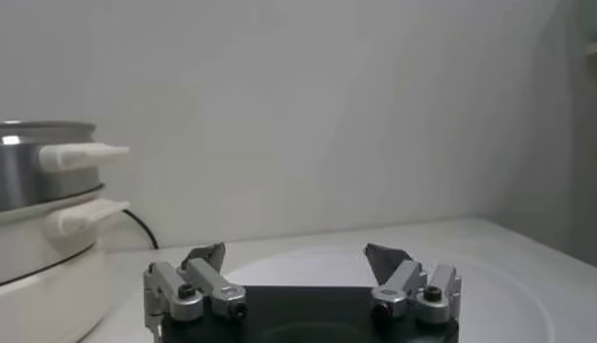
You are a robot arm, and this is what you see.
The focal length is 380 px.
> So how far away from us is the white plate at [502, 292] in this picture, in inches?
Looks like 14.8 in.
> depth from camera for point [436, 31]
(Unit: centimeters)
It's 67.8 cm away.
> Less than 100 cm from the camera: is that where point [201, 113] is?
yep
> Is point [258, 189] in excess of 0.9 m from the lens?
nope
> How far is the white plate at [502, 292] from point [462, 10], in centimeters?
Roughly 51.4 cm.
